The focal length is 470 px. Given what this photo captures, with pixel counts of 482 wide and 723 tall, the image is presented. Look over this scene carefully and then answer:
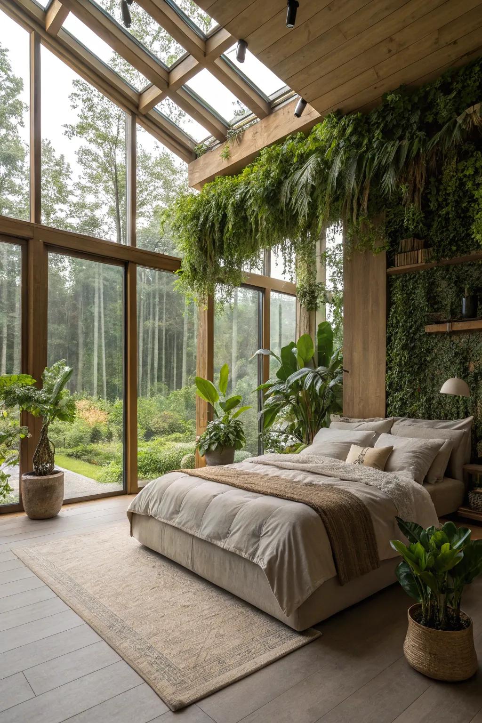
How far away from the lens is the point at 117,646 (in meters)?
2.28

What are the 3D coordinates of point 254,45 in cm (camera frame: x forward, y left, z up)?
(385, -11, 258)

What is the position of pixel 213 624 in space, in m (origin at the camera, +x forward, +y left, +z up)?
(2.48, 0.14, -1.38)

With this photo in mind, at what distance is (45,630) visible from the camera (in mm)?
2461

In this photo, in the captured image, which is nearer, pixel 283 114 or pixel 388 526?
pixel 388 526

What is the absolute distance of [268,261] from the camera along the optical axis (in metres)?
7.00

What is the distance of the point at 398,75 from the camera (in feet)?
12.9

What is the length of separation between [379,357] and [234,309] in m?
2.52

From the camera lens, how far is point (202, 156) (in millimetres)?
5996

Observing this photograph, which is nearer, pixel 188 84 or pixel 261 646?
pixel 261 646

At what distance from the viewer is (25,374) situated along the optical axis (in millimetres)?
4355

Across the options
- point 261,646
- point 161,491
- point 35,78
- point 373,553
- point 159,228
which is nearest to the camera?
point 261,646

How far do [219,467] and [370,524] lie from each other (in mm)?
1399

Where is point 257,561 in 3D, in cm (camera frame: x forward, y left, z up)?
(250, -9, -106)

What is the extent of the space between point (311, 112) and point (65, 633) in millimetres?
4858

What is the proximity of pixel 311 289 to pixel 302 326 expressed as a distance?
113cm

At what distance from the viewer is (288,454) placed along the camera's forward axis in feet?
13.5

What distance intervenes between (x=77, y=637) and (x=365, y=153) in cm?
409

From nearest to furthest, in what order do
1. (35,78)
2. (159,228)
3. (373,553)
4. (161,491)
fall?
(373,553)
(161,491)
(35,78)
(159,228)

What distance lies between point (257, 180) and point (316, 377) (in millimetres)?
2173

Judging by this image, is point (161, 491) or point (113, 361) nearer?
point (161, 491)

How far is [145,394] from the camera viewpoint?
5.57 m

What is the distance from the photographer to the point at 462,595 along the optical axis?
289 centimetres
